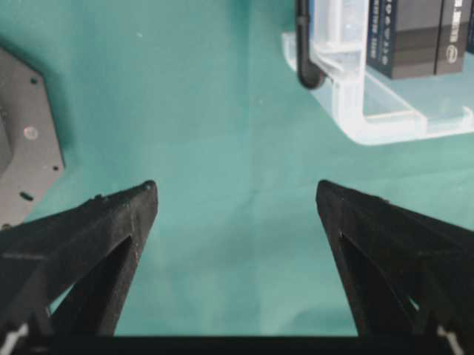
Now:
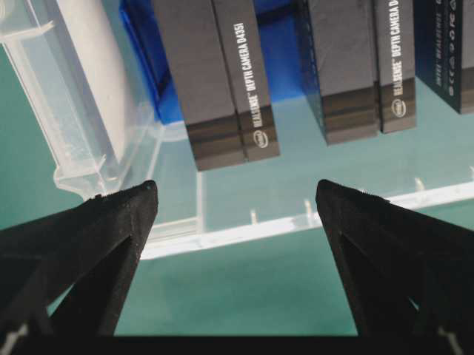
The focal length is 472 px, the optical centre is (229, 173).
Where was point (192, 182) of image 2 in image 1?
[380, 91]
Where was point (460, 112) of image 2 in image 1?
out of view
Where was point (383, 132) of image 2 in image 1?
out of view
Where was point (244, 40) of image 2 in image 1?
out of view
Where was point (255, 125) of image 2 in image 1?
[451, 40]
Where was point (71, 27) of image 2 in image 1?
out of view
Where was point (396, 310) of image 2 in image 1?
on the gripper
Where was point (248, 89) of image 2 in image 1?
[456, 4]
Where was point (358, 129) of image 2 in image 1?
out of view
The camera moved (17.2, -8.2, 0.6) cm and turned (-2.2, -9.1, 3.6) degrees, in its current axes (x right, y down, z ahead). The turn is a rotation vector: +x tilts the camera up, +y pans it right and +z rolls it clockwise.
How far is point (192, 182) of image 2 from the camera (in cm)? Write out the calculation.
In image 1: (380, 91)
Lens distortion: small
With the camera's turn undone = (380, 91) rotated by (2.2, 9.1, -3.6) degrees = (463, 53)
Disparity in x = 463 - 192 = 271 px
Pixels from centre = 463 - 229 = 234 px
Depth = (focal length * move right - pixels from centre * move ahead) / disparity = (472 * 17.2 - 234 * 0.6) / 271 = (8118.4 - 140.4) / 271 = 7978 / 271 = 29.4 cm
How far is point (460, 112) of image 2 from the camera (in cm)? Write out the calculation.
In image 1: out of view, so can't triangulate
Depth ≈ 27.1 cm
